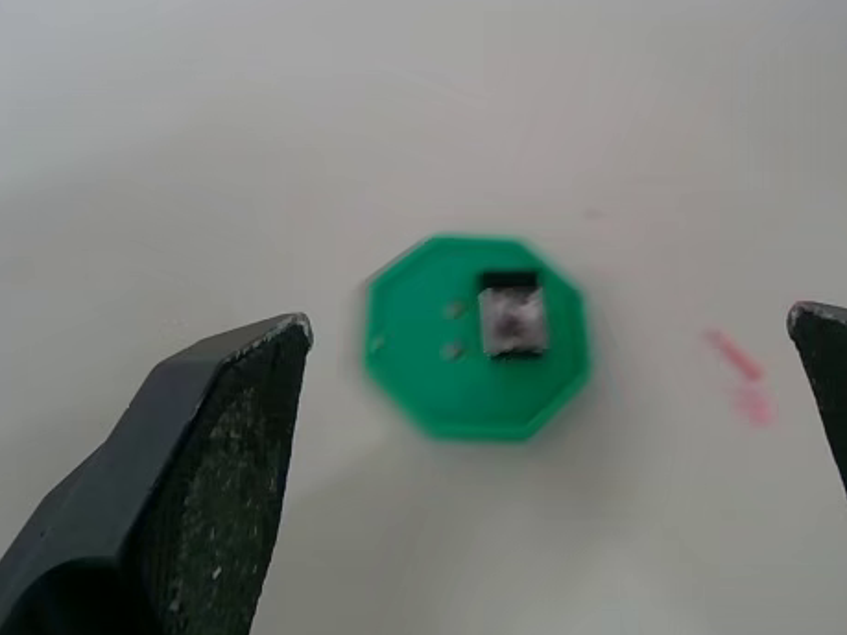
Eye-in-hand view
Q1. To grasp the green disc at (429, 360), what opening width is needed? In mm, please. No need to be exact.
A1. 45 millimeters.

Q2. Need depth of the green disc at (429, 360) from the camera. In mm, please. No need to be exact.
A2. 144 millimeters.

